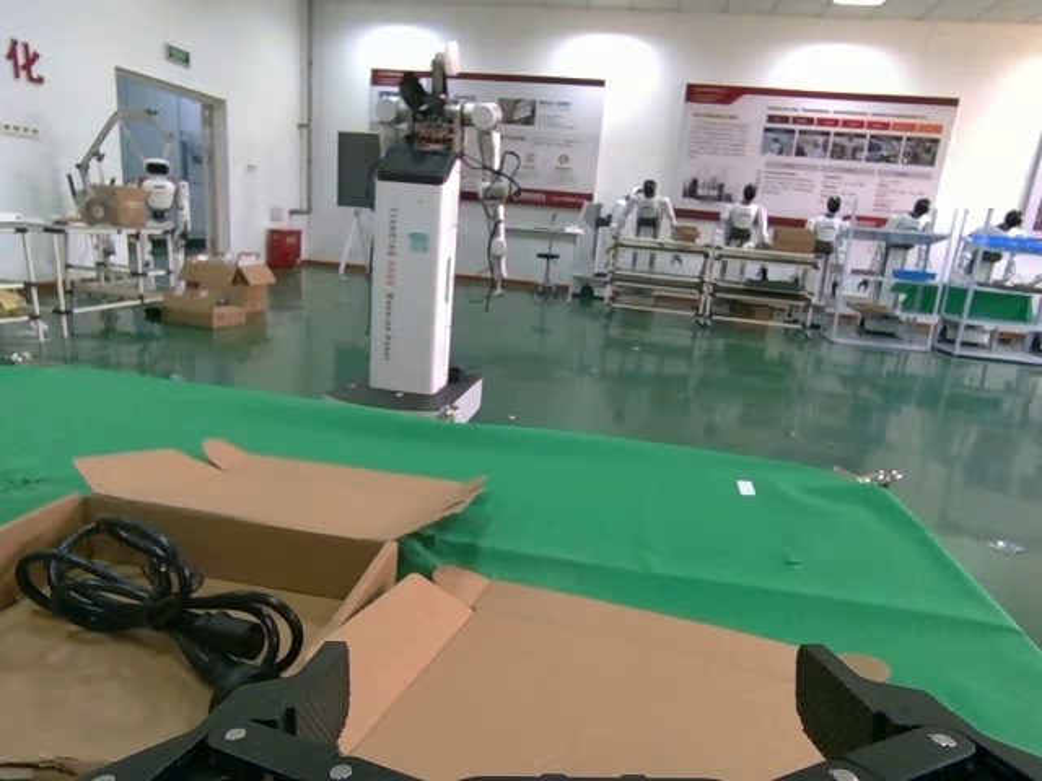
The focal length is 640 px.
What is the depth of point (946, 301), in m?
5.468
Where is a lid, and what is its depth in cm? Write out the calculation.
Location: (280, 492)
Opposite edges: (82, 457), (449, 514)
Apparent size = sqrt((449 - 82)^2 + (514 - 457)^2) = 371 px
Real size: about 31.9 cm
Depth = focal length * real size / apparent size = 640 * 31.9 / 371 = 55.0 cm
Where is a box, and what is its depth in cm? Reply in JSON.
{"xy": [121, 207], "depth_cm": 449.6}
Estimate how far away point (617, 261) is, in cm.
633.8
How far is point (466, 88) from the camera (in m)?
6.417
